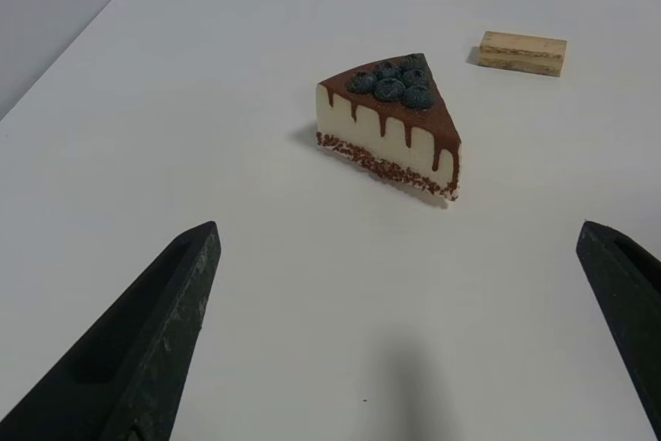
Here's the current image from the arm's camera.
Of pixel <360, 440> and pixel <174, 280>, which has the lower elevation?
pixel <360, 440>

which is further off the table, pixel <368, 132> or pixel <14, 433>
pixel <14, 433>

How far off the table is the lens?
approx. 167 millimetres

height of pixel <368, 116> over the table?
approx. 33 millimetres

